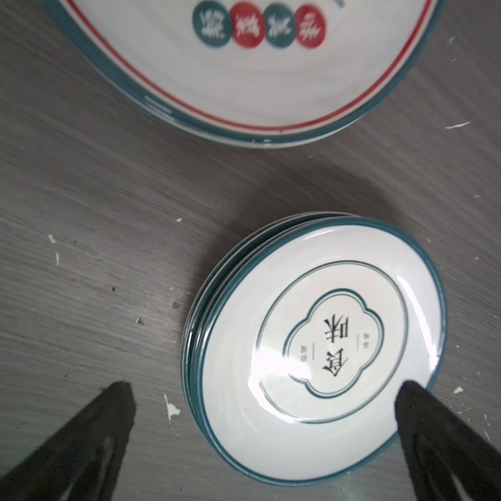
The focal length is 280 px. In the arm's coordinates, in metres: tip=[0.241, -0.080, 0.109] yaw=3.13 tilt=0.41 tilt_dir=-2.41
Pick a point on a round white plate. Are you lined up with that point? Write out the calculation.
Round white plate: at (324, 327)
Going straight down, the gripper lands at: (225, 321)
Offset right in the picture ≈ 0.063 m
Offset up in the picture ≈ -0.016 m
Picture right, in the arm's axes = (cos(yaw), sin(yaw)) = (cos(3.13), sin(3.13)) = (-1.000, 0.012)
Picture up, in the arm's axes = (-sin(yaw), cos(yaw)) = (-0.012, -1.000)
Move = offset right × picture right + offset up × picture up = 0.063 × (-1.000, 0.012) + (-0.016) × (-0.012, -1.000) = (-0.063, 0.017) m
Target = tip + move = (0.241, -0.080) + (-0.063, 0.017) = (0.178, -0.063) m
Distance to move = √((-0.063)² + 0.017²) = 0.065 m
Lined up (within 0.02 m)? 0.065 ≥ 0.02, so no
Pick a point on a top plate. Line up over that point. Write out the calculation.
Top plate: at (263, 74)
Going straight down, the gripper lands at: (225, 321)
Offset right in the picture ≈ 0.021 m
Offset up in the picture ≈ 0.115 m
Picture right, in the arm's axes = (cos(yaw), sin(yaw)) = (cos(3.13), sin(3.13)) = (-1.000, 0.012)
Picture up, in the arm's axes = (-sin(yaw), cos(yaw)) = (-0.012, -1.000)
Move = offset right × picture right + offset up × picture up = 0.021 × (-1.000, 0.012) + 0.115 × (-0.012, -1.000) = (-0.022, -0.115) m
Target = tip + move = (0.241, -0.080) + (-0.022, -0.115) = (0.219, -0.195) m
Distance to move = √((-0.022)² + (-0.115)²) = 0.117 m
Lined up before the move (within 0.02 m)? 0.117 ≥ 0.02, so no
